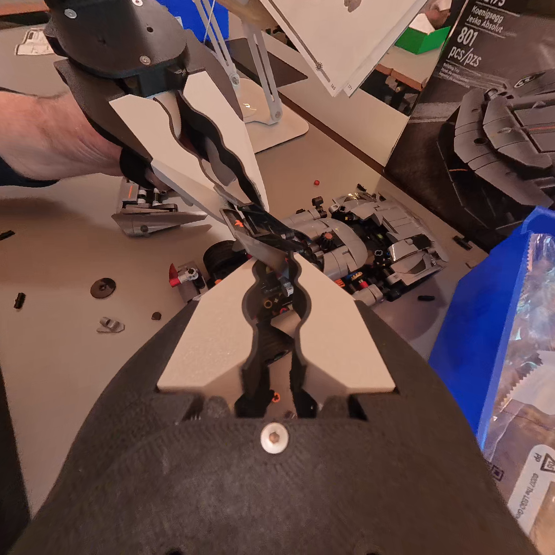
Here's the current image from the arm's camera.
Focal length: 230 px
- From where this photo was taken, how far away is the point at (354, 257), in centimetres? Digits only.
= 20
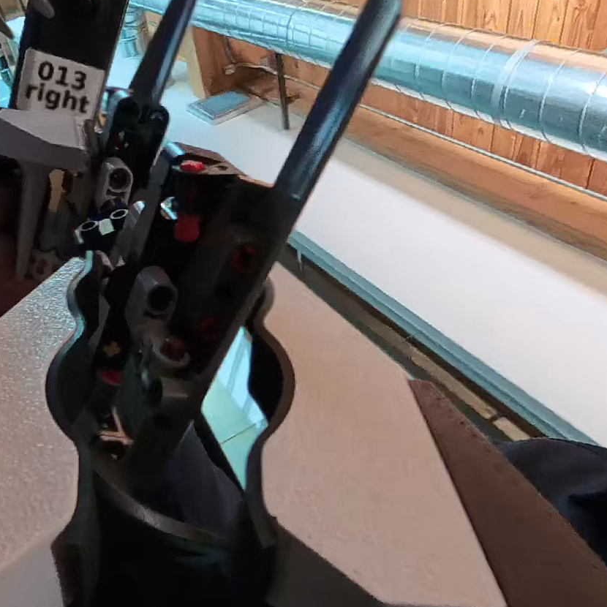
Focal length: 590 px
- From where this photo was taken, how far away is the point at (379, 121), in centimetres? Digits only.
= 378
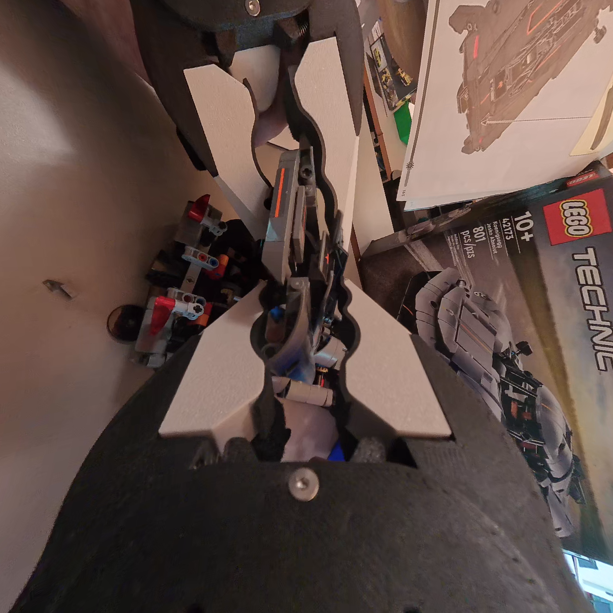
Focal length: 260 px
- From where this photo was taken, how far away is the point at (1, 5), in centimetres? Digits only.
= 15
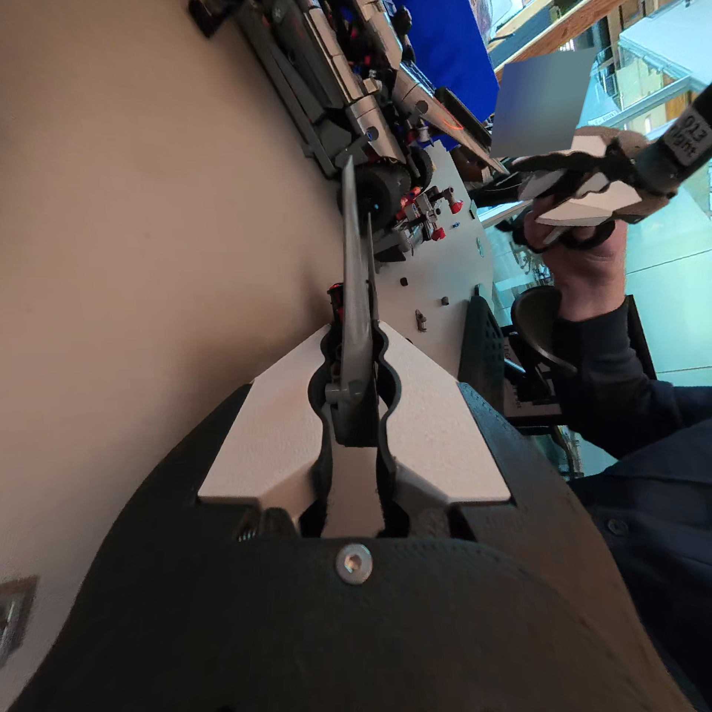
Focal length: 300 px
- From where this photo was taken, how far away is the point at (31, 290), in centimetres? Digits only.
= 10
